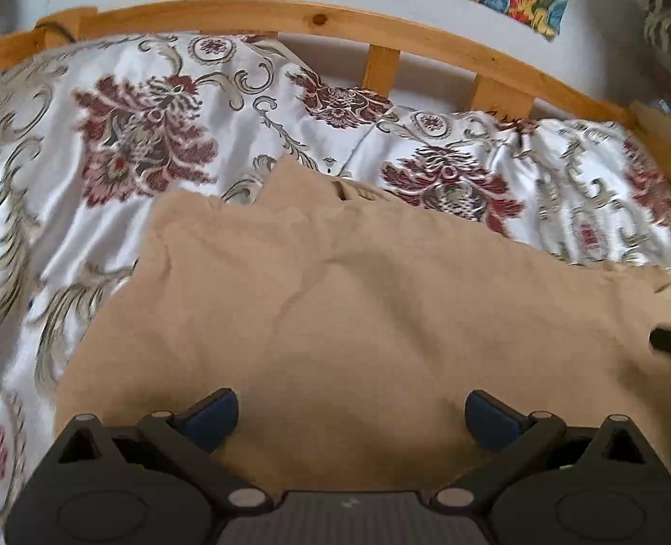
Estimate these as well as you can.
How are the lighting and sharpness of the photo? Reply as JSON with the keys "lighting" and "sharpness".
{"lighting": "soft indoor light", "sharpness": "slightly soft"}
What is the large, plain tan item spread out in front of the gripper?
A piece of clothing or cloth
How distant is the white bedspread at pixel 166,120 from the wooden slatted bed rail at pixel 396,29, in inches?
14.7in
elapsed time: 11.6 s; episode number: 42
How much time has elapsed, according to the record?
11.6 s
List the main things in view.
Tan cloth item, patterned white bedding, wooden rail, wall, black gripper
